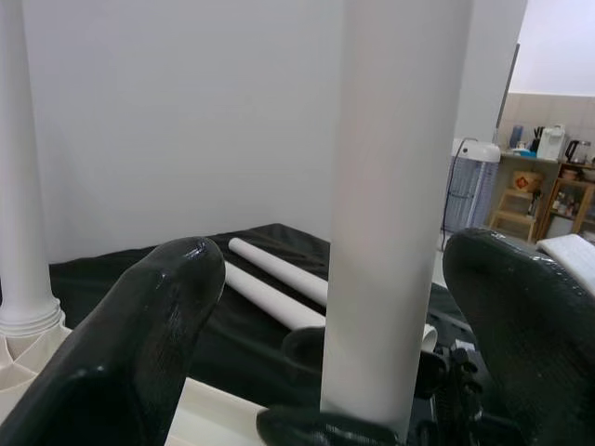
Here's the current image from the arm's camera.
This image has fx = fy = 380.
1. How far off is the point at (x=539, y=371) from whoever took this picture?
The point at (x=539, y=371) sits about 66 millimetres away.
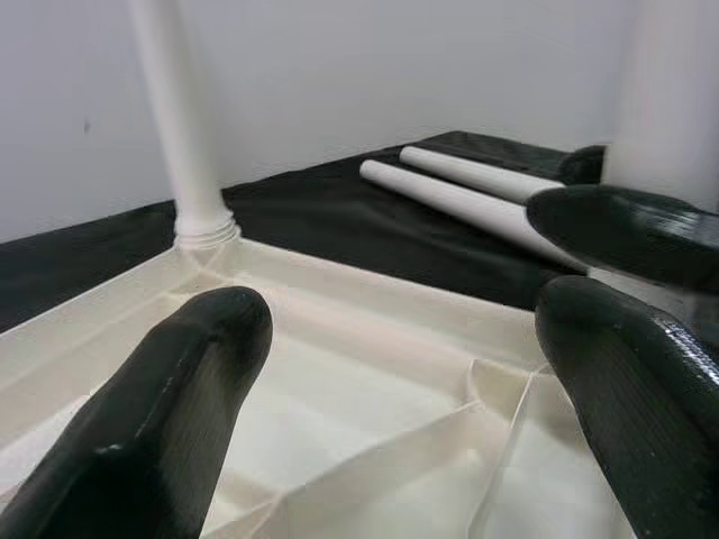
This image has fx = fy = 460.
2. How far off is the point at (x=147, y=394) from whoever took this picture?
The point at (x=147, y=394) sits about 60 millimetres away.
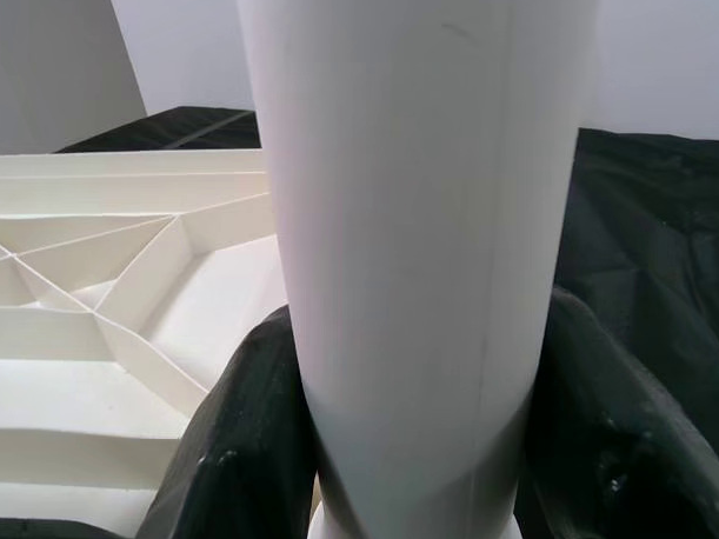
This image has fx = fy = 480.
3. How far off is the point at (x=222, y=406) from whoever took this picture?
The point at (x=222, y=406) sits about 60 millimetres away.
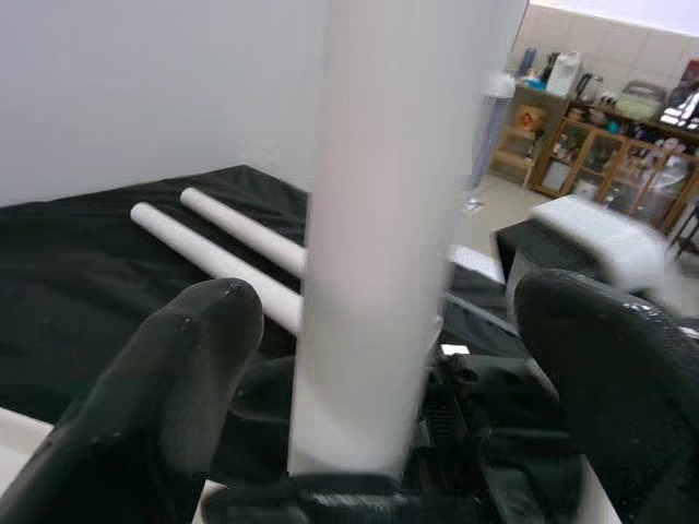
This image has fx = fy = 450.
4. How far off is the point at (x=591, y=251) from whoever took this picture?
The point at (x=591, y=251) sits about 133 millimetres away.
